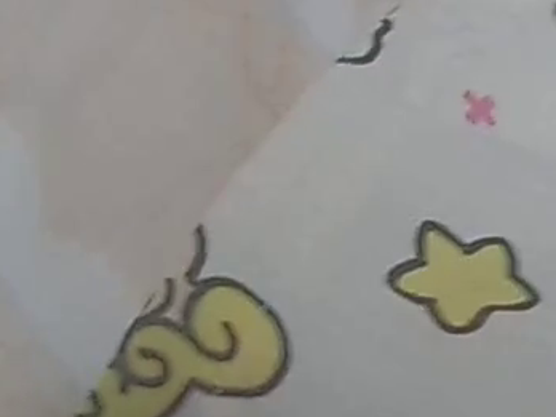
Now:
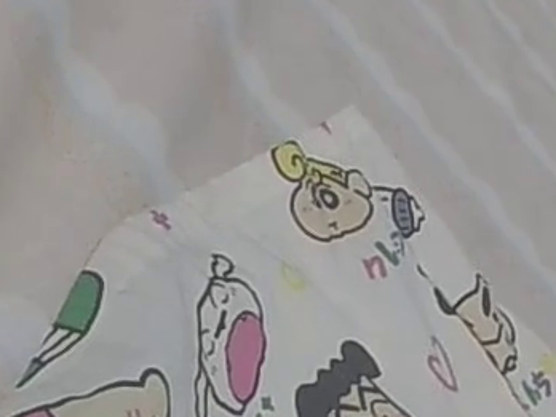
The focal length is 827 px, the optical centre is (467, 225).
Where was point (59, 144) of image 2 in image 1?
out of view
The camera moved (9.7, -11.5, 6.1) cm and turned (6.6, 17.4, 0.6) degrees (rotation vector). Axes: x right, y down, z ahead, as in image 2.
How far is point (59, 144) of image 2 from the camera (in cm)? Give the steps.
In image 1: out of view, so can't triangulate
Depth by eye ≈ 24.5 cm
